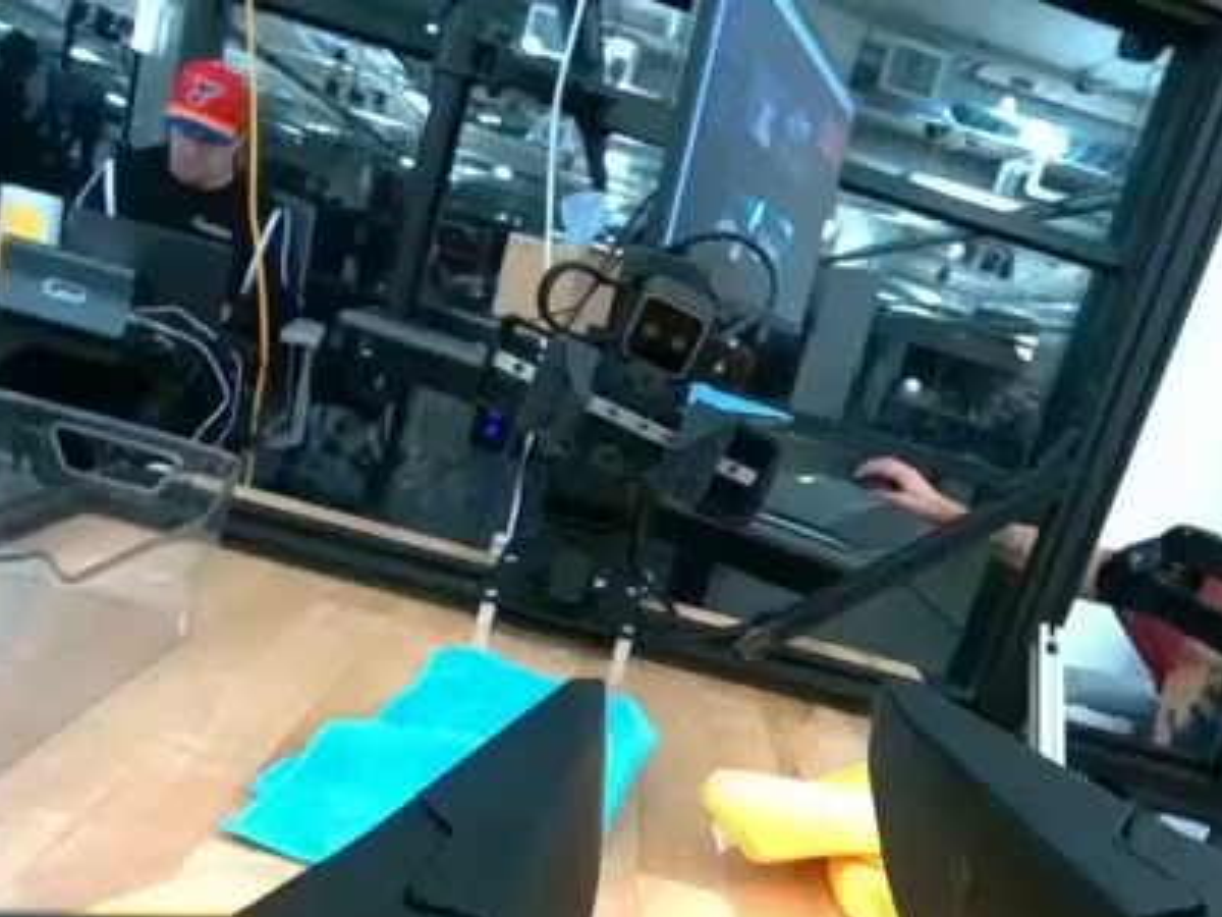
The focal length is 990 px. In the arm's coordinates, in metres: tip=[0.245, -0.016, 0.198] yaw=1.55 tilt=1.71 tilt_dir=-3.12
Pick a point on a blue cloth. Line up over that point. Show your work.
Blue cloth: pixel (365, 765)
Where the gripper would land: below the image
Gap right in the image ~ -0.100 m
Gap up in the image ~ 0.334 m
Image right, in the arm's axes = (cos(yaw), sin(yaw)) = (cos(1.55), sin(1.55)) = (0.021, 1.000)
Image up, in the arm's axes = (-sin(yaw), cos(yaw)) = (-1.000, 0.021)
Move = gap right * image right + gap up * image up = -0.100 * (0.021, 1.000) + 0.334 * (-1.000, 0.021) = (-0.336, -0.093) m
Goal = tip + move = (0.245, -0.016) + (-0.336, -0.093) = (-0.091, -0.109) m
Distance to move = sqrt((-0.336)**2 + (-0.093)**2) = 0.349 m
Already lined up (within 0.02 m)? 0.349 >= 0.02, so no
